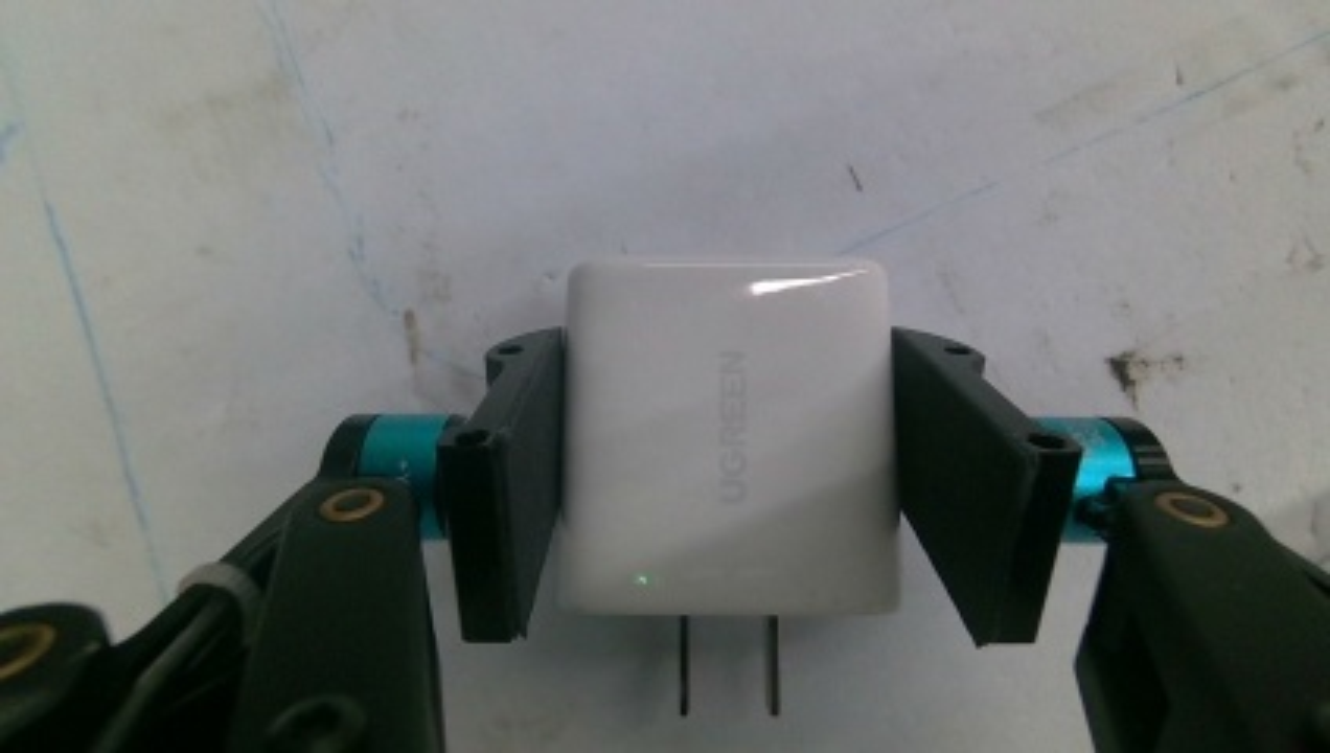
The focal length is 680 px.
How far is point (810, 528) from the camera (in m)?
0.081
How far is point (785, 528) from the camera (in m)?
0.081
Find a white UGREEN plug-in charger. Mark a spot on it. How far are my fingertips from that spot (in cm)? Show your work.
Where the fingertips would meet: pixel (723, 421), depth ≈ 11.4 cm
White UGREEN plug-in charger: pixel (732, 447), depth ≈ 8.1 cm
Ahead = object depth - fingertip depth = 8.1 - 11.4 = -3.3 cm
Right of the fingertips ≈ -0.2 cm
Down from the fingertips ≈ 0.1 cm
Total distance = sqrt(ahead^2 + right^2 + down^2) = sqrt((-3.3)^2 + (-0.2)^2 + 0.1^2) = 3.3 cm
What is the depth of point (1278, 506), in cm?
11.1
